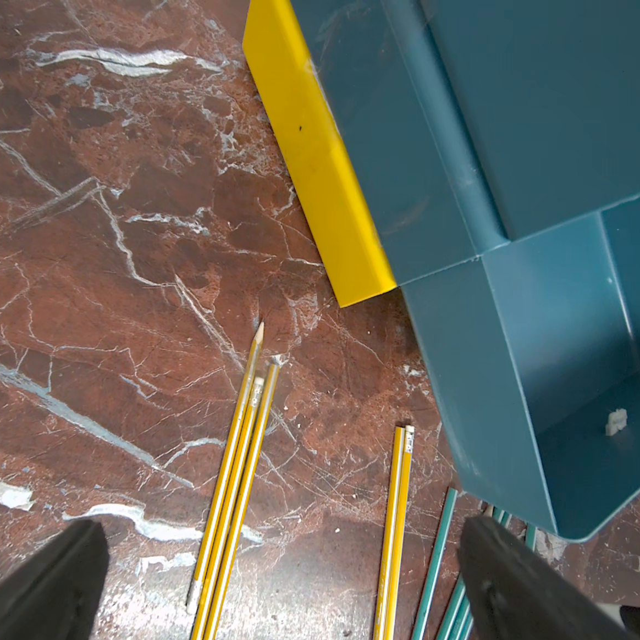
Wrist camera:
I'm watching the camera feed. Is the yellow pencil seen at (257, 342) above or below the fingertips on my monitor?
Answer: above
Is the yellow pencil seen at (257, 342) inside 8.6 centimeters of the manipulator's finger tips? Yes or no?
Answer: no
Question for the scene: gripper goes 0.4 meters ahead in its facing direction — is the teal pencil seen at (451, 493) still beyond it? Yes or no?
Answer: no
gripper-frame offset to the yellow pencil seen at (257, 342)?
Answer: left: 1.8 centimeters, down: 3.9 centimeters, forward: 16.9 centimeters
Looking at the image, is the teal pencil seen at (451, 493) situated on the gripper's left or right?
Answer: right
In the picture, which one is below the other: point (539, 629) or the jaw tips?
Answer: point (539, 629)
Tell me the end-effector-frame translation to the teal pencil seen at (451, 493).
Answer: right: 13.5 centimeters, down: 15.6 centimeters, forward: 14.6 centimeters
